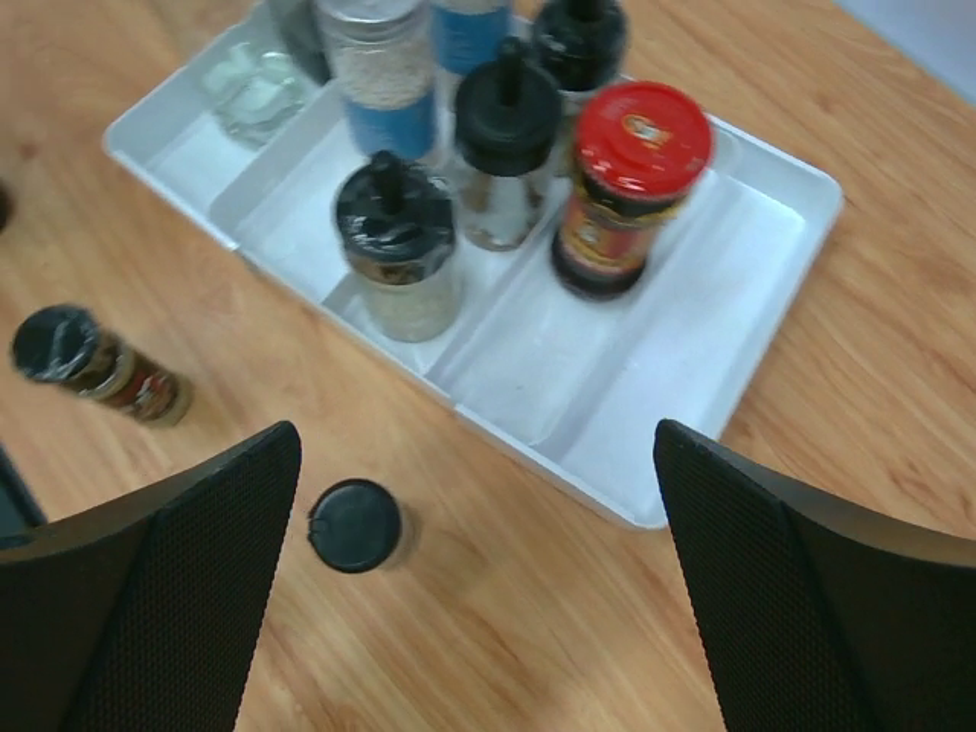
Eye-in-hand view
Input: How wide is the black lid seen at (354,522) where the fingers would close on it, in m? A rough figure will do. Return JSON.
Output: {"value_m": 0.04}
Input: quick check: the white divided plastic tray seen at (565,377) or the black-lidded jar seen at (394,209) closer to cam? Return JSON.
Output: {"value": "black-lidded jar"}
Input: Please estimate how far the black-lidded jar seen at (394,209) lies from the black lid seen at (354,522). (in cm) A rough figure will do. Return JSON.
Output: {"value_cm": 15}
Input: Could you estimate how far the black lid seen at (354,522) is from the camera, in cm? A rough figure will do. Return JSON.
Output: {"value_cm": 26}
